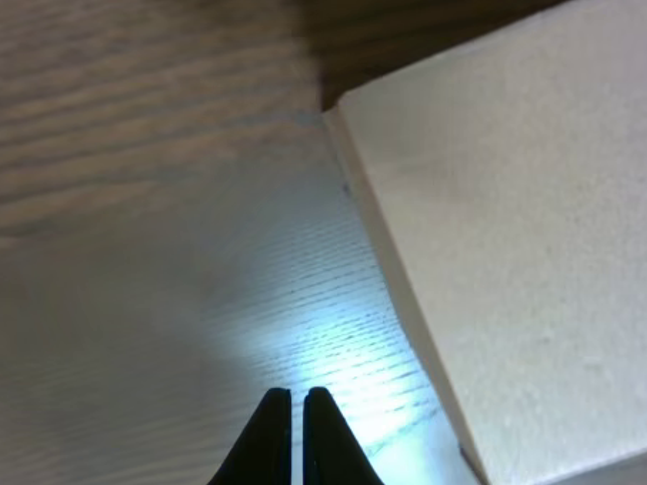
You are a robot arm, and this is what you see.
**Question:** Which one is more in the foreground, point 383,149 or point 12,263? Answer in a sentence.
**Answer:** Comparing point 383,149 with point 12,263, the nearer to the camera is point 383,149.

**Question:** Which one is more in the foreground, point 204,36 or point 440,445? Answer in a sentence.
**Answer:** Comparing point 204,36 with point 440,445, the nearer to the camera is point 204,36.

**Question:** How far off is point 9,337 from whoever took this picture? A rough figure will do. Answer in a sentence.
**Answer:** The distance between the camera and point 9,337 comes out to 26 cm.

